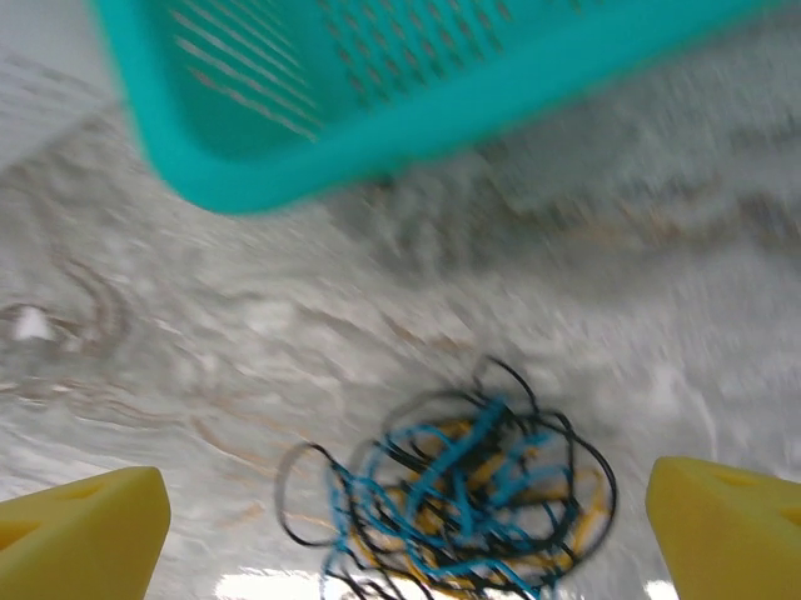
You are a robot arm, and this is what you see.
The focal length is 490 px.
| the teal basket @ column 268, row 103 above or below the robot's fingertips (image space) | above |
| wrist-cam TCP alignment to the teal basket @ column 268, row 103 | left 5 cm, up 6 cm |
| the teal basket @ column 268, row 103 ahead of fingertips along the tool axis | 11 cm |
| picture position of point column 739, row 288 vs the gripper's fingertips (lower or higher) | higher |
